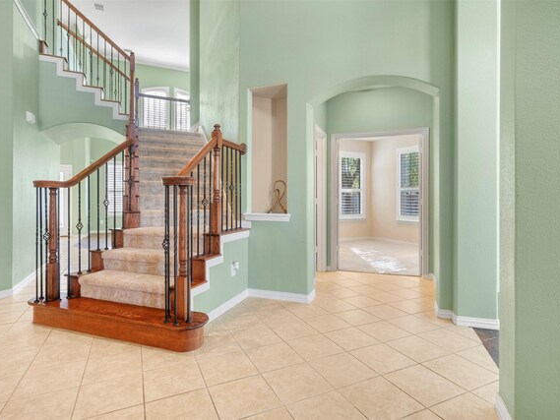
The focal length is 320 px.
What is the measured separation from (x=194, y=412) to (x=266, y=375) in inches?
20.4

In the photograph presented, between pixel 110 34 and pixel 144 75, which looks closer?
pixel 110 34

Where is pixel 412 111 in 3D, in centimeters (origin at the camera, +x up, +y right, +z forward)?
(147, 198, 487)

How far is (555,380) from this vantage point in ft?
4.80

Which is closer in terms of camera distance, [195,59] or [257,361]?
[257,361]

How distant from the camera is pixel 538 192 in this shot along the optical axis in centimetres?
149

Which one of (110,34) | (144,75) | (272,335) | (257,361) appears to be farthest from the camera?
(144,75)

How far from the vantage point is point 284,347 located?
2.45m

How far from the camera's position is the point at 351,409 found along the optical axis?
1717 millimetres

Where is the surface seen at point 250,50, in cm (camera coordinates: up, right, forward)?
(185, -35, 374)

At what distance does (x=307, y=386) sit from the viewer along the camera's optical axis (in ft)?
6.33

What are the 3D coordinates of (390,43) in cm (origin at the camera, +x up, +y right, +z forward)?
(165, 109, 323)

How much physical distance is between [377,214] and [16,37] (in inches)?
325

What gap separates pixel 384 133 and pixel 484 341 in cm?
326

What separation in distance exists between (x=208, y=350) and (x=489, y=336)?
2.30m

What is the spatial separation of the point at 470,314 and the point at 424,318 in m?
0.39

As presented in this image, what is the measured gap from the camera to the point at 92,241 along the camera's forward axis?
7521 millimetres

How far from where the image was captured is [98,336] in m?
2.56

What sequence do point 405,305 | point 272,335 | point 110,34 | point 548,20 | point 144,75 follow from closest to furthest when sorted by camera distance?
1. point 548,20
2. point 272,335
3. point 405,305
4. point 110,34
5. point 144,75

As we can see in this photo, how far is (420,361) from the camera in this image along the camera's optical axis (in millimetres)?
2264

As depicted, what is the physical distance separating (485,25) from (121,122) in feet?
16.4

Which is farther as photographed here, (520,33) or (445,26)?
(445,26)

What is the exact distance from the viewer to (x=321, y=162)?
5.08 m
